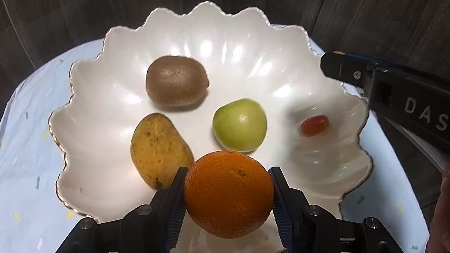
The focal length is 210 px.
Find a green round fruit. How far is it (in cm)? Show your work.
Position in the image: (240, 124)
Opposite edges: (212, 118), (267, 130)
Size in the image = sqrt((267 - 212)**2 + (130 - 118)**2) = 56 px
True size ~ 4.7 cm
Depth = focal length * true size / size in the image = 210 * 4.7 / 56 = 17.6 cm
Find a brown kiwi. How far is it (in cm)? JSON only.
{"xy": [177, 86], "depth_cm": 18.3}
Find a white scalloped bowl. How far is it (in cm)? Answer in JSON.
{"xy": [198, 8], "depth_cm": 23.1}
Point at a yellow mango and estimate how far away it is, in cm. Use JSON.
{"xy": [160, 151], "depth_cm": 14.8}
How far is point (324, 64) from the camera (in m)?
0.129
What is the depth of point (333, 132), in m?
0.182
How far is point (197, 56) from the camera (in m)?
0.247
